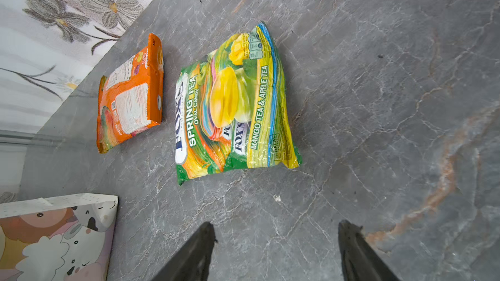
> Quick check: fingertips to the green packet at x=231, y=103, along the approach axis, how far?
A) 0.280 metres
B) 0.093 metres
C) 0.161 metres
B)
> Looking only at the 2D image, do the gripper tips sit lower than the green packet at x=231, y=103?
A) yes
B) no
A)
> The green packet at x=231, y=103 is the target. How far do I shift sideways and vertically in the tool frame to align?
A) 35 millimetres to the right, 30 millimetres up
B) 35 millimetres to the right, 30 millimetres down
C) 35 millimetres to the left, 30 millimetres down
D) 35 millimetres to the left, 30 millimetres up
D)
